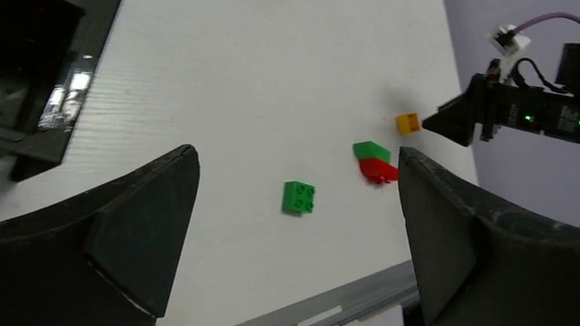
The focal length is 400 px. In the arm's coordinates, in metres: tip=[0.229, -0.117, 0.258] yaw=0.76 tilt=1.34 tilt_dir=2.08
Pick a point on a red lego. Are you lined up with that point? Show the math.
Red lego: at (380, 172)
Spot straight below the gripper: (80, 204)
Gap right in the picture ≈ 0.355 m
Gap up in the picture ≈ 0.069 m
Picture right, in the arm's axes = (cos(yaw), sin(yaw)) = (cos(0.76), sin(0.76)) = (0.725, 0.689)
Picture up, in the arm's axes = (-sin(yaw), cos(yaw)) = (-0.689, 0.725)
Move = gap right · picture right + gap up · picture up = 0.355 · (0.725, 0.689) + 0.069 · (-0.689, 0.725) = (0.210, 0.295) m
New position = tip + move = (0.229, -0.117) + (0.210, 0.295) = (0.439, 0.178) m
Distance to move = √(0.210² + 0.295²) = 0.362 m
Lined up (within 0.02 m)? 0.362 ≥ 0.02, so no
